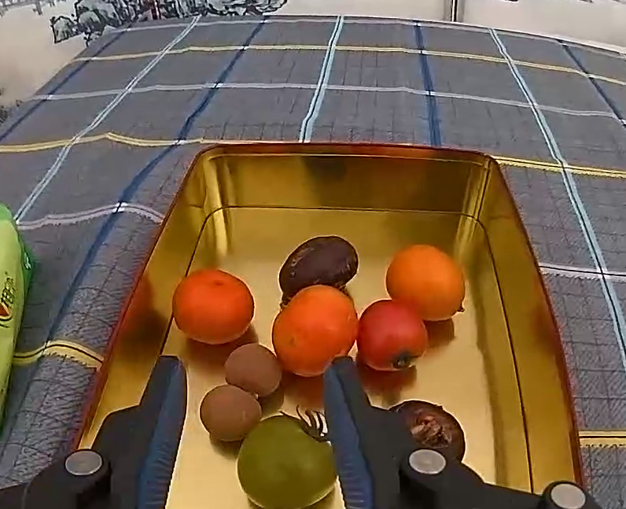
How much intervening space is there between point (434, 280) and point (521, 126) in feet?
0.797

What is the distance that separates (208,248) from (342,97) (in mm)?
219

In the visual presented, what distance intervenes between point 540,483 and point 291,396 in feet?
0.388

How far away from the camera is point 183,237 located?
0.258 meters

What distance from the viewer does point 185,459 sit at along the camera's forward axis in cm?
19.4

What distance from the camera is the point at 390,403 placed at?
0.704ft

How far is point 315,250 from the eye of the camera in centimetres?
24.1

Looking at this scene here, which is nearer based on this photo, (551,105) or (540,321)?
(540,321)

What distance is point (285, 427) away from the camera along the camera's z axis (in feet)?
0.564

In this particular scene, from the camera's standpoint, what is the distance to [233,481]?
0.187m

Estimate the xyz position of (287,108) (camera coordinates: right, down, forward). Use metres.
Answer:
(-0.021, -0.129, 0.414)

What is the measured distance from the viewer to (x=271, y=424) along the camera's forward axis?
174 mm

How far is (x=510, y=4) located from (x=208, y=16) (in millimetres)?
493

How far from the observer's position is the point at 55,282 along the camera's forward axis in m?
0.261

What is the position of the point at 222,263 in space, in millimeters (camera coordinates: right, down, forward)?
(-52, 5, 279)

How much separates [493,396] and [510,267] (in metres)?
0.065

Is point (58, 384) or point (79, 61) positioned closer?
point (58, 384)

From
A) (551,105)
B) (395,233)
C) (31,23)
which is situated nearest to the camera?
(395,233)

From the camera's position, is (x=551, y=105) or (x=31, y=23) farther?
(x=31, y=23)

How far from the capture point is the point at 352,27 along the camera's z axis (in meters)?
0.576

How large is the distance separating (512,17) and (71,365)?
81.0 cm

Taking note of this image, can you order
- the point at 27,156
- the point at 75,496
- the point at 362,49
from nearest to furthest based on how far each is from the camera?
the point at 75,496 < the point at 27,156 < the point at 362,49

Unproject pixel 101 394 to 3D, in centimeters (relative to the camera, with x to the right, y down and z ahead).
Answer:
(-7.9, 5.4, 16.6)
